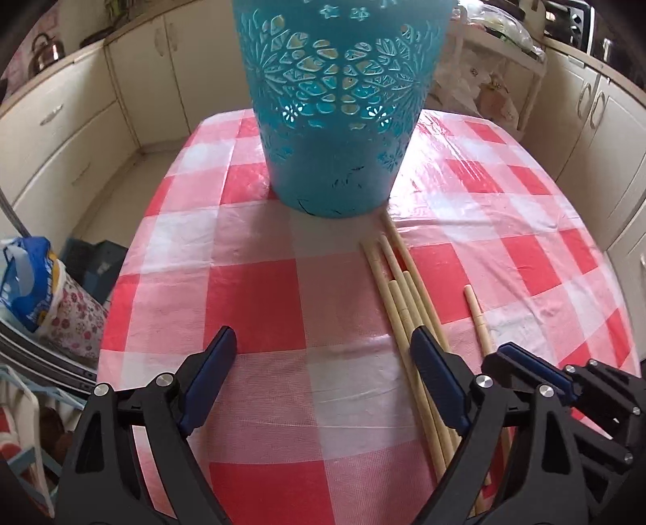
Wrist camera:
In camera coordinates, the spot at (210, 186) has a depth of 19.1 centimeters.
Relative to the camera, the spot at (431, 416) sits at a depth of 9.7 centimeters.
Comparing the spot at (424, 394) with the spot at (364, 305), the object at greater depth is the spot at (364, 305).
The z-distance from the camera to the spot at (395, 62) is 8.2 centimeters.
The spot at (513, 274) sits 14.7 centimeters from the camera.
